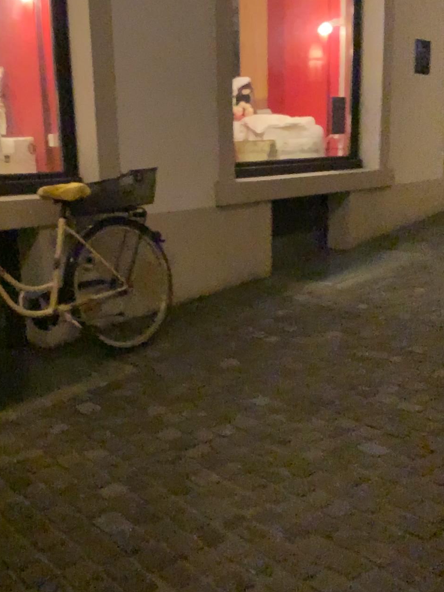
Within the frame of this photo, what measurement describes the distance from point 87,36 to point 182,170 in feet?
3.29

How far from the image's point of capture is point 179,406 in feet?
10.6

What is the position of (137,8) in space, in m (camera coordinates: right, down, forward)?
(-0.48, -1.60, 4.28)

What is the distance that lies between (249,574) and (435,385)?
1.58 m

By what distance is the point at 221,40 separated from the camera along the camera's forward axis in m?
4.82

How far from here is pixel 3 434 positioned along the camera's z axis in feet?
9.97

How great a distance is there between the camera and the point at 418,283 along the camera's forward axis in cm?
501

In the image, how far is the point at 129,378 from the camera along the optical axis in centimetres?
357

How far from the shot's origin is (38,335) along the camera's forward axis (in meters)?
3.96

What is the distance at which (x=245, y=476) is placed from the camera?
2.66 meters

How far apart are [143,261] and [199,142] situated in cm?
90

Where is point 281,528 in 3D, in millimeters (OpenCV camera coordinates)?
(186, 732, 2333)

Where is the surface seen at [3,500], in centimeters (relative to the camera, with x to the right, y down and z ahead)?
(-75, 71, 253)

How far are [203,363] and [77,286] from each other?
2.74 ft

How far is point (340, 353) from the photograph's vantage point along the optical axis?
3799 millimetres

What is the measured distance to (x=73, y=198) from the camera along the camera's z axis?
3.93 metres

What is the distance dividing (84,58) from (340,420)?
2395 mm

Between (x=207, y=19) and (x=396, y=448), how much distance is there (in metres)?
3.03

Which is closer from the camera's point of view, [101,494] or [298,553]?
[298,553]
